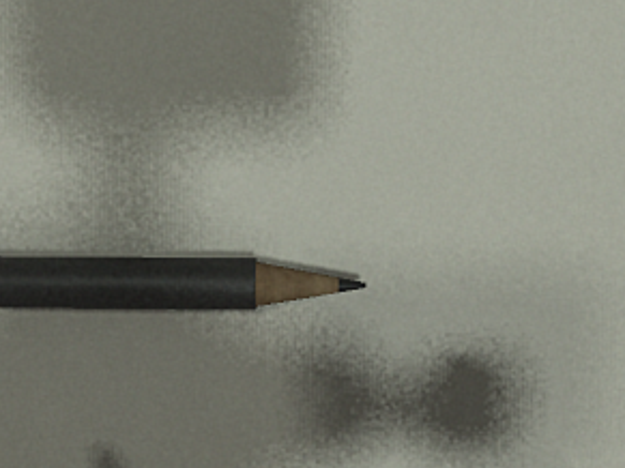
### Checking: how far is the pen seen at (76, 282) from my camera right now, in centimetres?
Roughly 12.5cm.

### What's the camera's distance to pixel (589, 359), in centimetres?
Estimated at 14.5cm.

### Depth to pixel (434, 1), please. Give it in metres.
The camera is 0.131m from pixel (434, 1).

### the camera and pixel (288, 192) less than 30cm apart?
yep

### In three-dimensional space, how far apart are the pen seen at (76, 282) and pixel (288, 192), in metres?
~0.047m

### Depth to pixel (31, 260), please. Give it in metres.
Around 0.127m.

